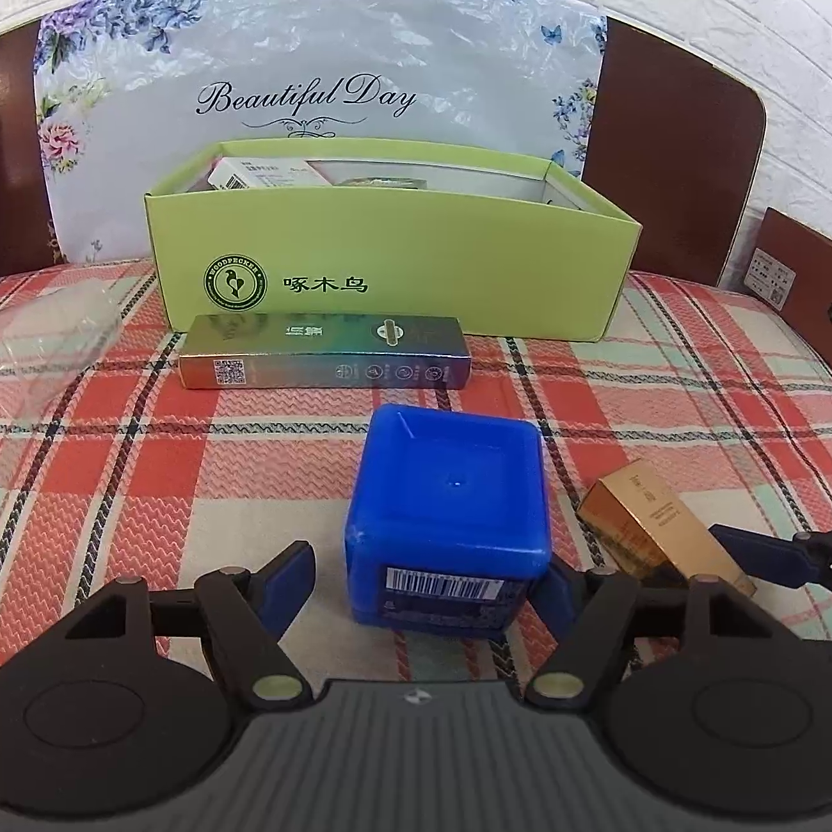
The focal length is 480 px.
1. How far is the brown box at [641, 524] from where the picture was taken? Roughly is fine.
about 6 inches
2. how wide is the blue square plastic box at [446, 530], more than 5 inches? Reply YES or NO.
NO
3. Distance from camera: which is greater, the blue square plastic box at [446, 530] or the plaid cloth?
the plaid cloth
